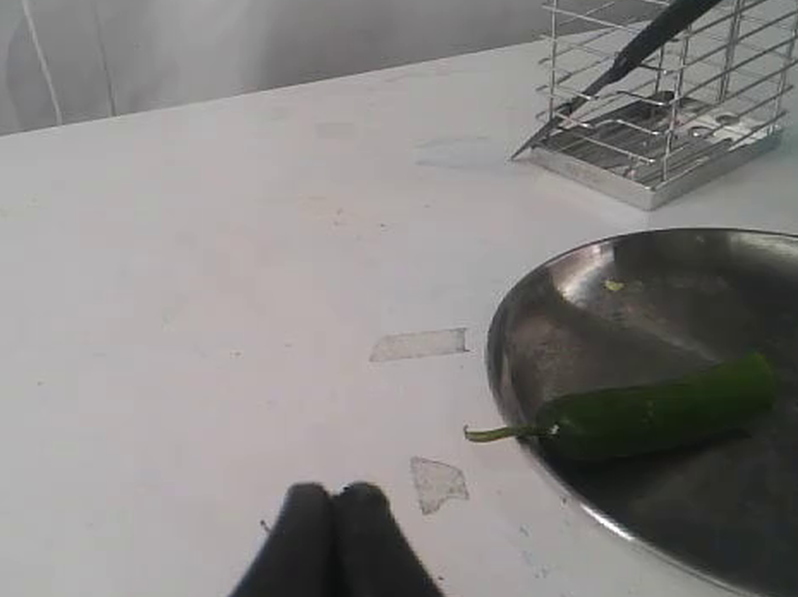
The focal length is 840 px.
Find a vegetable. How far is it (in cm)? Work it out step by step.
Pixel: (618, 422)
Edge pixels: (616, 387), (631, 454)
Apparent size = sqrt((631 - 616)**2 + (454 - 387)**2) = 69 px
True size ~ 2.8 cm
Distance from the camera = focal length * true size / apparent size = 840 * 2.8 / 69 = 34.1 cm
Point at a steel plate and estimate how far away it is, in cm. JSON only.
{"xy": [766, 508], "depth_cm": 32.4}
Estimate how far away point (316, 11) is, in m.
0.80
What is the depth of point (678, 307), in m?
0.44
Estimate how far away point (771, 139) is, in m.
0.60
